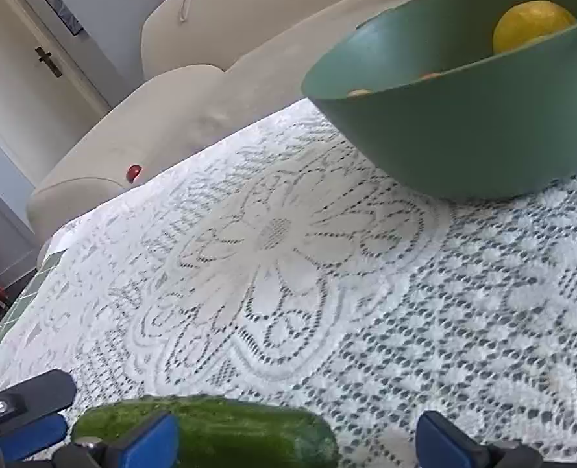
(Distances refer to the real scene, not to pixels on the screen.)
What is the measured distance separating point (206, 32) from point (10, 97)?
1.76 metres

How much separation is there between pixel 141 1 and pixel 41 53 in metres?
1.64

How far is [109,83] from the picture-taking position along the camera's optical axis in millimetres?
2883

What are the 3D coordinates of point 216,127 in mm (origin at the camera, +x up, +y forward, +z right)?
(163, 724, -108)

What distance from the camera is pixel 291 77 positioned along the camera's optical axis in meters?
0.67

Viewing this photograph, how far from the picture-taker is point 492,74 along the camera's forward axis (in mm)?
160

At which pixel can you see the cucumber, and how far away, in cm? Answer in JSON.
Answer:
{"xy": [239, 443], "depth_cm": 15.3}

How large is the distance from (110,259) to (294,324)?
345mm

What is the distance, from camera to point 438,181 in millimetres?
219

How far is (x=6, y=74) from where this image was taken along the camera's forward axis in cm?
240.9

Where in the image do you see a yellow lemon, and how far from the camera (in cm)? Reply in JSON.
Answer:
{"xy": [531, 21], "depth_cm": 23.6}

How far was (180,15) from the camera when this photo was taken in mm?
1300

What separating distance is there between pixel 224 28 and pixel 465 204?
3.943 feet

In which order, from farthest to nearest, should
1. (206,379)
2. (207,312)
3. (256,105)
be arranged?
(256,105), (207,312), (206,379)

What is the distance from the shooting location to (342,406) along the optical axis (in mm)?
187

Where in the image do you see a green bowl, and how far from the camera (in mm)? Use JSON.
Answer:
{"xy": [480, 125], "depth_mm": 179}

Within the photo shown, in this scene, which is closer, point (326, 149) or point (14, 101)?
point (326, 149)

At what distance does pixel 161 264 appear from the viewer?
41.5 centimetres

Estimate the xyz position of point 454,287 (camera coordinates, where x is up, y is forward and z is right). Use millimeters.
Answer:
(-22, 202, 72)

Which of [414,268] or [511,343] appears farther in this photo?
[414,268]
